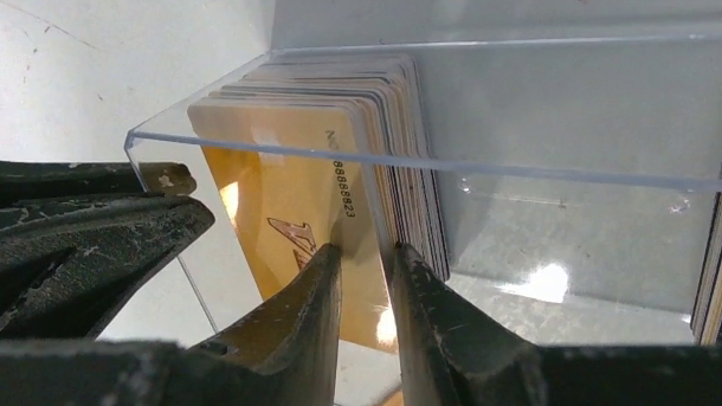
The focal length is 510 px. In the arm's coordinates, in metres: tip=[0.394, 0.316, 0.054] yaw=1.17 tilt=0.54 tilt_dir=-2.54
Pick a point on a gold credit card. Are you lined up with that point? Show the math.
Gold credit card: pixel (292, 197)
Spot straight below the gripper: (366, 252)
Error right in the image ~ -0.020 m
Error up in the image ~ 0.019 m
Image right, in the arm's axes = (cos(yaw), sin(yaw)) = (cos(1.17), sin(1.17)) = (0.390, 0.921)
Image up, in the arm's axes = (-sin(yaw), cos(yaw)) = (-0.921, 0.390)
Move = error right * image right + error up * image up = -0.020 * (0.390, 0.921) + 0.019 * (-0.921, 0.390) = (-0.025, -0.011) m
Target = tip + move = (0.394, 0.316) + (-0.025, -0.011) = (0.369, 0.305) m
Distance to move = sqrt((-0.025)**2 + (-0.011)**2) = 0.027 m
Lined up (within 0.02 m)? 0.027 >= 0.02, so no
